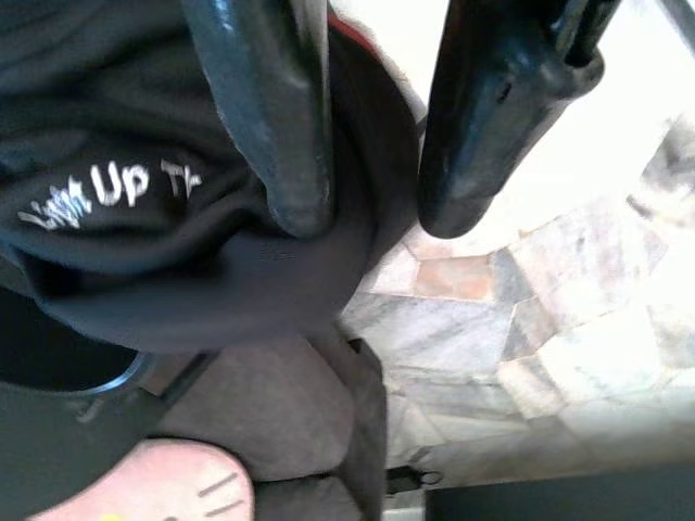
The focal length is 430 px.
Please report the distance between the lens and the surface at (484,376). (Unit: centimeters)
Somewhere near 116.0 centimeters.
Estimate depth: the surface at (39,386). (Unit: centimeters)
27.7 centimeters.
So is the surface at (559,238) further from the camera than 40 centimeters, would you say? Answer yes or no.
yes
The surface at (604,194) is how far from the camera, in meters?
0.807 meters.
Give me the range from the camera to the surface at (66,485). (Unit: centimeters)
Maybe 39.3 centimeters.
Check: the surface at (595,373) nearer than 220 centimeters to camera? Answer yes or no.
yes
